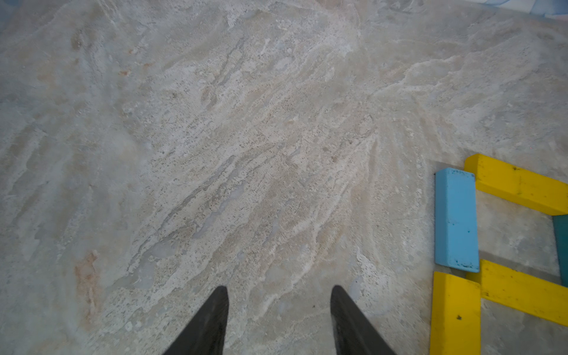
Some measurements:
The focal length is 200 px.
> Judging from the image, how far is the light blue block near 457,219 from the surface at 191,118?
My estimate is 275 millimeters.
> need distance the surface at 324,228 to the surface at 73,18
Around 370 millimeters, point to point.
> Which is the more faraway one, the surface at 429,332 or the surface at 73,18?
Farther: the surface at 73,18
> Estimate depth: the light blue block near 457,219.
Roughly 183 millimeters from the viewpoint.
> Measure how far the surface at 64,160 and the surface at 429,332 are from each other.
Straight line: 368 millimeters.
